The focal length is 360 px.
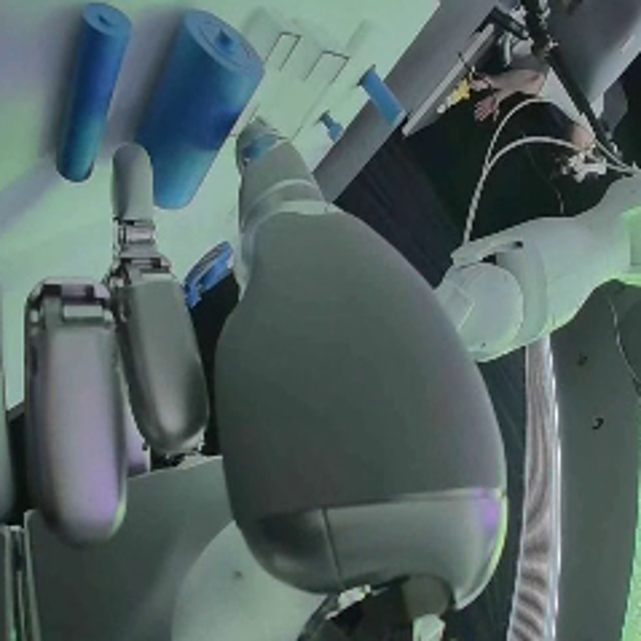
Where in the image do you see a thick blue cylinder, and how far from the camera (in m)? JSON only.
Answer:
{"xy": [197, 105], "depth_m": 0.100}

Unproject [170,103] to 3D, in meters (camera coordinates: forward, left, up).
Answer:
(0.101, 0.047, 0.057)

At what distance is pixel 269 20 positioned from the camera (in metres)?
0.127

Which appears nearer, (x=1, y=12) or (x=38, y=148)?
(x=1, y=12)

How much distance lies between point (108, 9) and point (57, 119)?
0.038 metres

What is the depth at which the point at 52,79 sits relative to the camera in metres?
0.072

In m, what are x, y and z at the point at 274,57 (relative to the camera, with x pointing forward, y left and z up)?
(0.140, 0.016, 0.092)

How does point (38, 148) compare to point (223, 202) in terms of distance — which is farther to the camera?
point (223, 202)

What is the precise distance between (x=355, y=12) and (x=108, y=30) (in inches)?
6.84

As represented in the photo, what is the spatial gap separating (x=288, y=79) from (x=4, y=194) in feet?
0.449

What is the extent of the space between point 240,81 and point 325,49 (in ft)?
0.266

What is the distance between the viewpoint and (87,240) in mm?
155

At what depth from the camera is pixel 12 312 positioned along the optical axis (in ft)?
0.466

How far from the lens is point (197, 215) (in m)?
0.254

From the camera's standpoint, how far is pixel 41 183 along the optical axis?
99 mm

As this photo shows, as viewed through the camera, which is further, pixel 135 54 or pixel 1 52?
pixel 135 54

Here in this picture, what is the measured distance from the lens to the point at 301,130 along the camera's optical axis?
256 mm

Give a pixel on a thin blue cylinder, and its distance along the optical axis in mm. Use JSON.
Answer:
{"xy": [89, 92], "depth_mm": 73}

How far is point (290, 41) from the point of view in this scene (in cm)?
13.9
